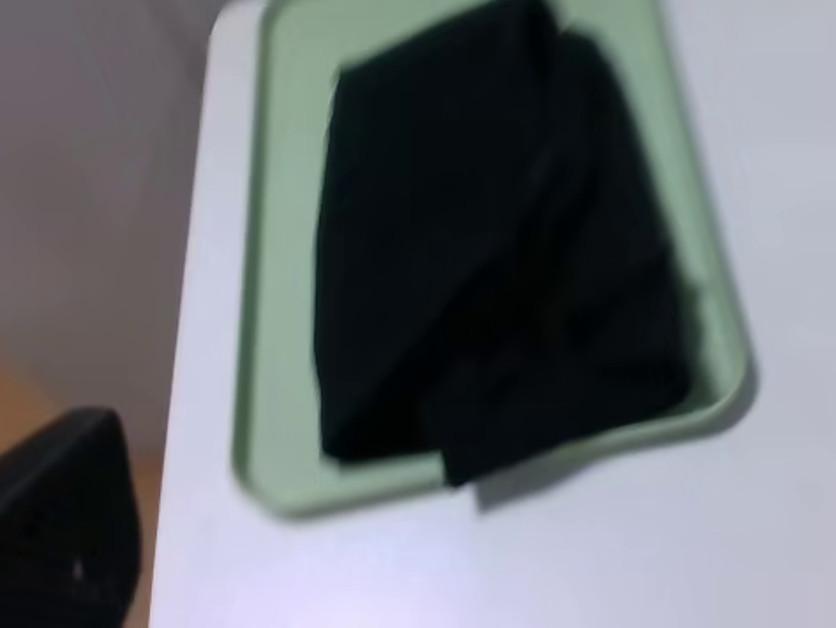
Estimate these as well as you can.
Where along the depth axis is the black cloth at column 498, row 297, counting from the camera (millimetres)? Maybe 504 millimetres.
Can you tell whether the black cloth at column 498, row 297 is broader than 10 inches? No
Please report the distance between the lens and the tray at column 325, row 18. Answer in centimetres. 70.8 centimetres.
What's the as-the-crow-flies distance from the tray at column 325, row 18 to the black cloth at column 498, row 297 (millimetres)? Best guess: 288 millimetres.
